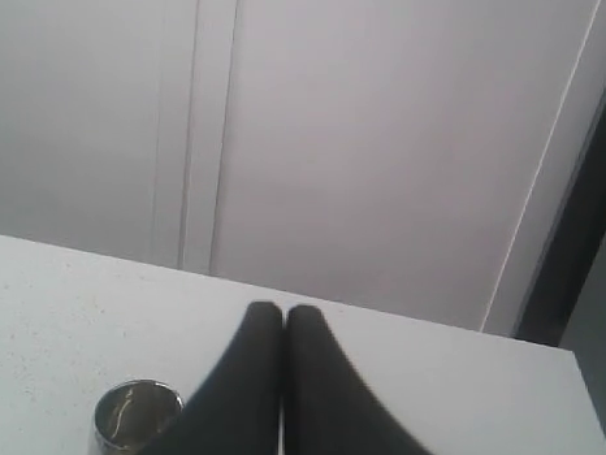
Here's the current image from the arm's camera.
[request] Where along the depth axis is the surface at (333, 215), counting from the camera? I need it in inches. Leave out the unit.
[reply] 43.8
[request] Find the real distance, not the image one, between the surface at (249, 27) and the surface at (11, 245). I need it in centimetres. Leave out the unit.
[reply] 47.2
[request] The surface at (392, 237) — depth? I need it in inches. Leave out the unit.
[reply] 43.9
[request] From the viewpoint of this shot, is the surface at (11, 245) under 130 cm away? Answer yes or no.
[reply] yes
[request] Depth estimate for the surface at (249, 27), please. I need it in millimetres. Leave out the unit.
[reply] 979
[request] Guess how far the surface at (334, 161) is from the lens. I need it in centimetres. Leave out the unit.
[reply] 106.1
